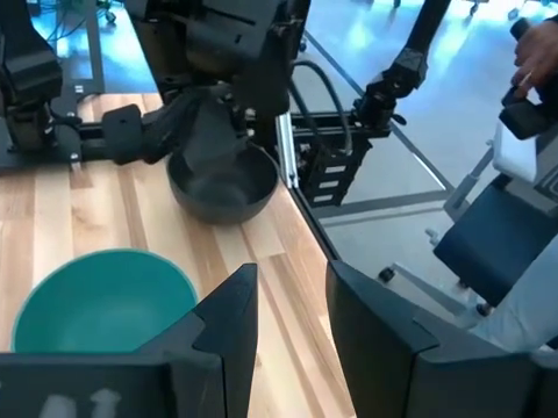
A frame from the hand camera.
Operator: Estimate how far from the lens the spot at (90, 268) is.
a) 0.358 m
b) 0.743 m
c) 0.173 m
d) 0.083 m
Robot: a
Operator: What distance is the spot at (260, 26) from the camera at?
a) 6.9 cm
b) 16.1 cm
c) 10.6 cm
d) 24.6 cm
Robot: d
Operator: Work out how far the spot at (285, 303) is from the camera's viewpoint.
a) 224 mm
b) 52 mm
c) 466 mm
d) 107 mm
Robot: c
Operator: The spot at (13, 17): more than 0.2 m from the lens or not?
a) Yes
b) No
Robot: a
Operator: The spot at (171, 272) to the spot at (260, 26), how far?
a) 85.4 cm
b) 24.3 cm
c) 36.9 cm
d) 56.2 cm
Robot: b
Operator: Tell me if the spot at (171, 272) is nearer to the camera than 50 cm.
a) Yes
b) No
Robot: a
